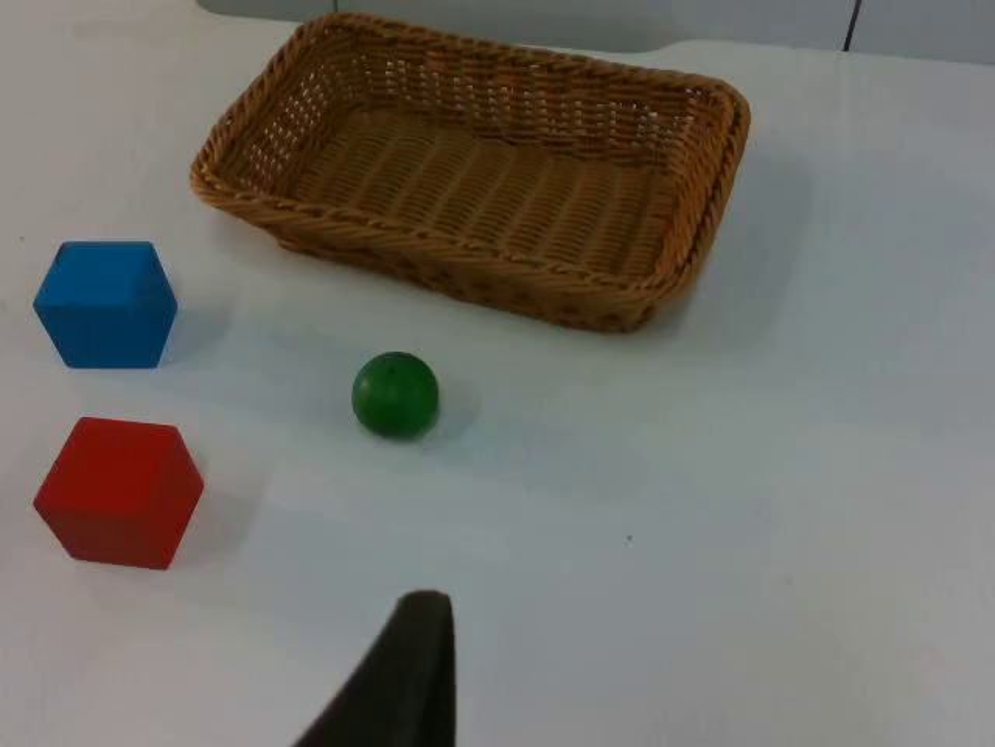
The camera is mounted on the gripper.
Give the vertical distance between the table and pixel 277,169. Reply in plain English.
Its height is 2.4 centimetres.

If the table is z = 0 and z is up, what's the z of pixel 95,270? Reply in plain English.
It's 4.9 centimetres up.

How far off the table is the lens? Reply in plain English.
The camera is at 38.1 centimetres.

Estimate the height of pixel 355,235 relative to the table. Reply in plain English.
Its height is 5.6 centimetres.

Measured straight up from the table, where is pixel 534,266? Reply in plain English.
Its height is 5.7 centimetres.

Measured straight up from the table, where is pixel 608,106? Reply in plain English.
Its height is 4.6 centimetres.

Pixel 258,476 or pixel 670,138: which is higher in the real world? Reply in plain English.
Pixel 670,138 is higher.

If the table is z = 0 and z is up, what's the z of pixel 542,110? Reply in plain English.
It's 3.7 centimetres up.

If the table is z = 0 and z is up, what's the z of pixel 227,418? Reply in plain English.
It's 0.0 centimetres up.

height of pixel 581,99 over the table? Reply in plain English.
Its height is 4.8 centimetres.

